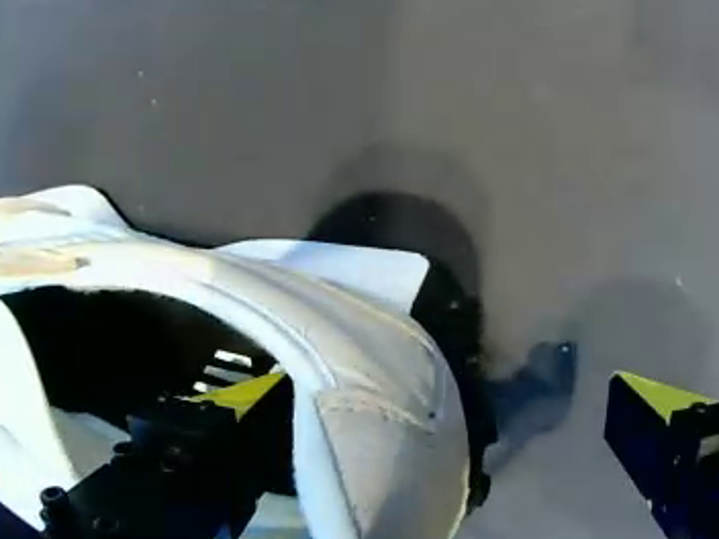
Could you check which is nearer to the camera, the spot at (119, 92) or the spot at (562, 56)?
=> the spot at (562, 56)
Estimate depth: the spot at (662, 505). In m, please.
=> 0.06 m
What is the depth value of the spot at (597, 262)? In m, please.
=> 0.15 m
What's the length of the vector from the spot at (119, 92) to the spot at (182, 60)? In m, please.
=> 0.04 m
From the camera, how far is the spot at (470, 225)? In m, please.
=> 0.16 m
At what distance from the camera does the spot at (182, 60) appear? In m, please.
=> 0.17 m
